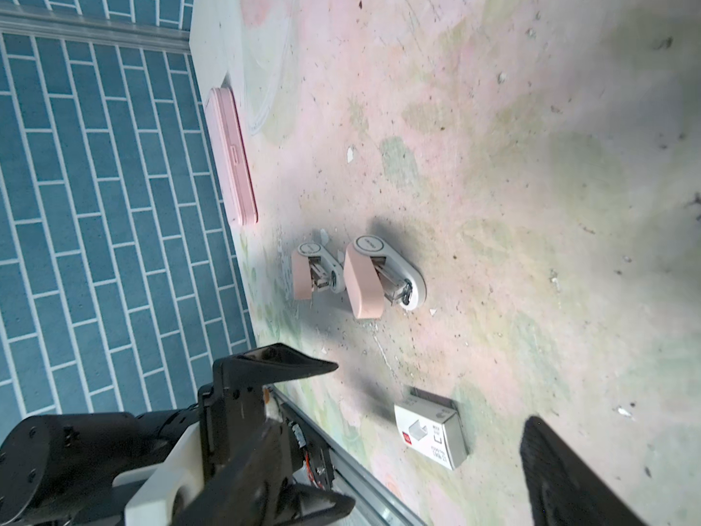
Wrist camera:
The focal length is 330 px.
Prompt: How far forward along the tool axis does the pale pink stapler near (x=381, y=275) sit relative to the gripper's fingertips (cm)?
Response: approximately 13.7 cm

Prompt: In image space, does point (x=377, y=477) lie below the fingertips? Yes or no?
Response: yes

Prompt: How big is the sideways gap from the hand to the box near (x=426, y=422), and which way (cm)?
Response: 2.2 cm right

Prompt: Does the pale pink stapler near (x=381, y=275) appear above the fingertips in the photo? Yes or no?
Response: yes

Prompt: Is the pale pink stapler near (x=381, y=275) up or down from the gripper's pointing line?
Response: down

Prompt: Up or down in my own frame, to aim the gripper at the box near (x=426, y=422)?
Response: down

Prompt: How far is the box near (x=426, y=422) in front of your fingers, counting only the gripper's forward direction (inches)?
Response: approximately 3.5 in

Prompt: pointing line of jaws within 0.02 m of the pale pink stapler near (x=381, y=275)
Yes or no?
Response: no

